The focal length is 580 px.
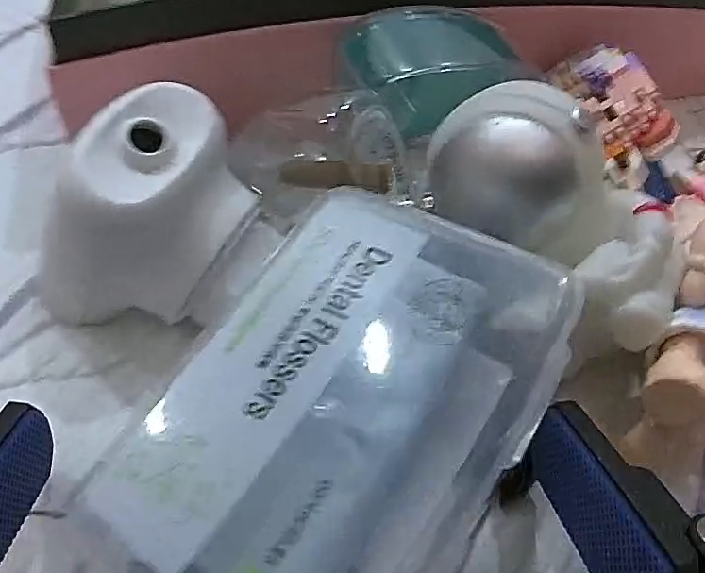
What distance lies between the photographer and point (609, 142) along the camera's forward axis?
0.162m

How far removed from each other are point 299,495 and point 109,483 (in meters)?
0.032

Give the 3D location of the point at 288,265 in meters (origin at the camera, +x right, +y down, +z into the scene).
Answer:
(-0.012, -0.004, 0.107)

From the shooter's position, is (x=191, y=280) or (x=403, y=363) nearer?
(x=403, y=363)

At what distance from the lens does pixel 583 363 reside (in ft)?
0.455

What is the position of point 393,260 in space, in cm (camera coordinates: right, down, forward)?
(0.7, -0.5, 10.6)

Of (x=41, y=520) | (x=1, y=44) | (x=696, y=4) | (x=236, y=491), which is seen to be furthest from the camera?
(x=1, y=44)

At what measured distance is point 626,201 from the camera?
127mm

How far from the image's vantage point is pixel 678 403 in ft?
0.357

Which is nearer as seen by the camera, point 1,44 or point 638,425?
point 638,425

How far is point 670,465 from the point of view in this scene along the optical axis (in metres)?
0.128

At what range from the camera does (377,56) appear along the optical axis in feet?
0.495

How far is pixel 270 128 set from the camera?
14.0cm

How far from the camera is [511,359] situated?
0.097m

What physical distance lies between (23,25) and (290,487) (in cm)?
26.2

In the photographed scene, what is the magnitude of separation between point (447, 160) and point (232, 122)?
7.6 cm

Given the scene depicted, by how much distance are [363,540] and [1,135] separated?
0.615ft

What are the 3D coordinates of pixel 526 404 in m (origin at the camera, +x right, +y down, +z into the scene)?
(0.030, 0.021, 0.097)

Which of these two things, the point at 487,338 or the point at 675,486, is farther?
the point at 675,486

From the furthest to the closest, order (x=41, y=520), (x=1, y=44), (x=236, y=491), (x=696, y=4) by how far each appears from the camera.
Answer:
1. (x=1, y=44)
2. (x=696, y=4)
3. (x=41, y=520)
4. (x=236, y=491)

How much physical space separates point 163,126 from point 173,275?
33 millimetres

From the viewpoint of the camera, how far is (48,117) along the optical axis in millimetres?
188

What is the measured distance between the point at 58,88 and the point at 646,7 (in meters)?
0.213
